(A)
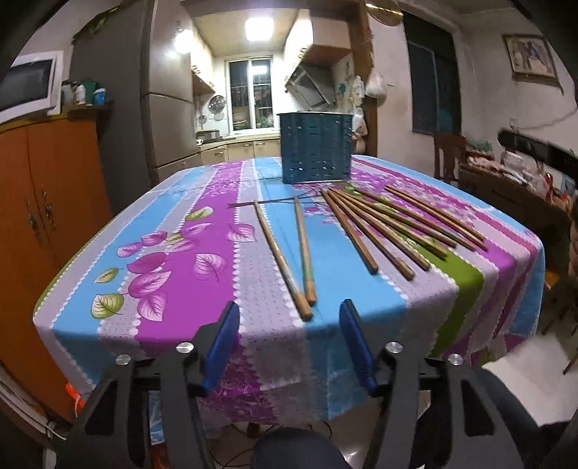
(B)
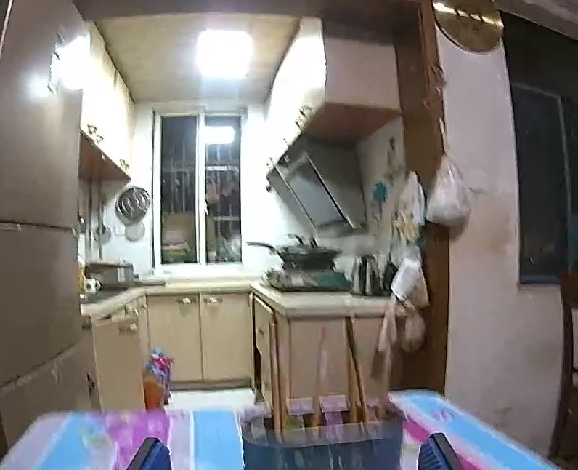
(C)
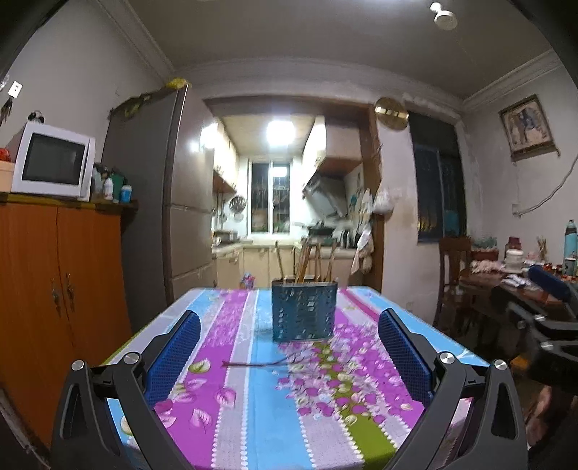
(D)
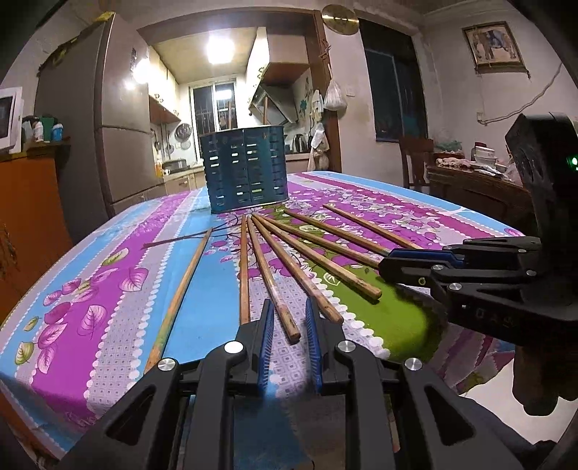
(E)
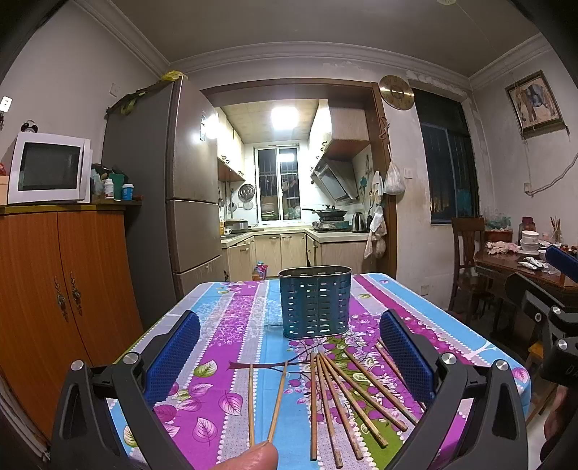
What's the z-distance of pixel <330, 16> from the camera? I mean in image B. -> About 184.0 cm from the camera.
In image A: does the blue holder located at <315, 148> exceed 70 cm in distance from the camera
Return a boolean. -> False
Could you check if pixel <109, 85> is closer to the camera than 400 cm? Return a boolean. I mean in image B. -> True
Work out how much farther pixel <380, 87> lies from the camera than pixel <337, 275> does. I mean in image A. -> By about 106.3 cm.
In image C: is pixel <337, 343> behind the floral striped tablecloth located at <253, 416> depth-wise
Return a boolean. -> True
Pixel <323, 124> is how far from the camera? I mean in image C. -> Depth: 190.1 cm.
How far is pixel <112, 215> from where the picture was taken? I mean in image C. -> Somewhere near 77.8 cm.
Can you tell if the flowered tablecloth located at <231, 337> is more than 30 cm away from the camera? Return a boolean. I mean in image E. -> True
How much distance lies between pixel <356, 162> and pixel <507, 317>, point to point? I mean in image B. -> 124.8 cm or so.
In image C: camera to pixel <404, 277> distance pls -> Close to 170.1 cm.
